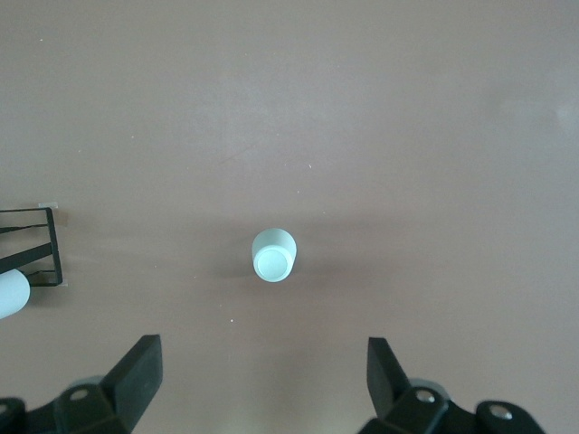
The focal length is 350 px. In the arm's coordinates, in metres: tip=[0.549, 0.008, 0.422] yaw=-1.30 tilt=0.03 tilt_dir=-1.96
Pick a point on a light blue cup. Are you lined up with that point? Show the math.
Light blue cup: at (274, 249)
Going straight down, the gripper lands at: (277, 220)
Error right in the picture ≈ -0.004 m
Error up in the picture ≈ -0.028 m
Picture right, in the arm's axes = (cos(yaw), sin(yaw)) = (cos(-1.30), sin(-1.30)) = (0.267, -0.964)
Picture up, in the arm's axes = (-sin(yaw), cos(yaw)) = (0.964, 0.267)
Move = error right × picture right + error up × picture up = -0.004 × (0.267, -0.964) + (-0.028) × (0.964, 0.267) = (-0.028, -0.004) m
New position = tip + move = (0.549, 0.008) + (-0.028, -0.004) = (0.521, 0.004) m
Distance to move = √((-0.028)² + (-0.004)²) = 0.028 m
Lined up (within 0.02 m)? 0.028 ≥ 0.02, so no
